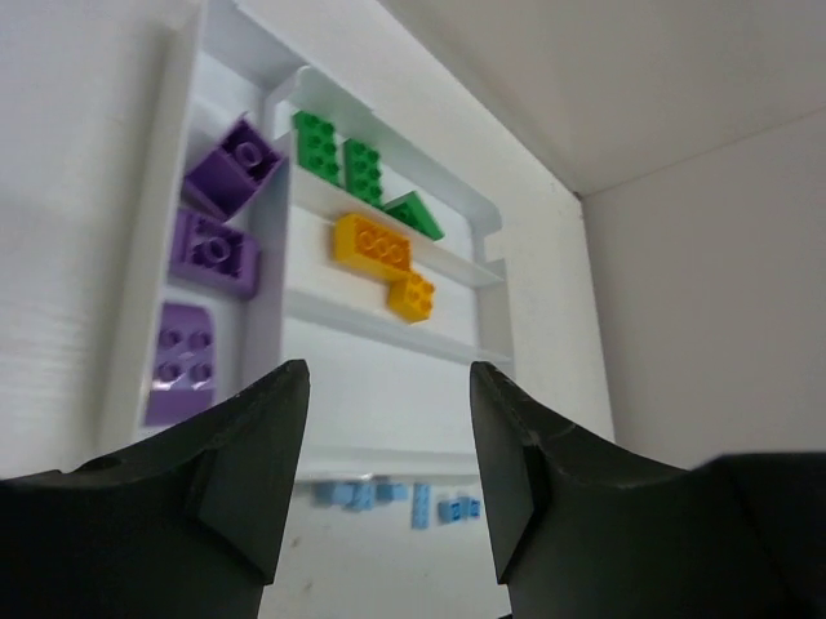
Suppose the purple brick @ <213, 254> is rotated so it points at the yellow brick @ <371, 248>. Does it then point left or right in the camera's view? right
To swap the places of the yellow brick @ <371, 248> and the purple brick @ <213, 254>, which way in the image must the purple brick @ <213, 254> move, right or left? right
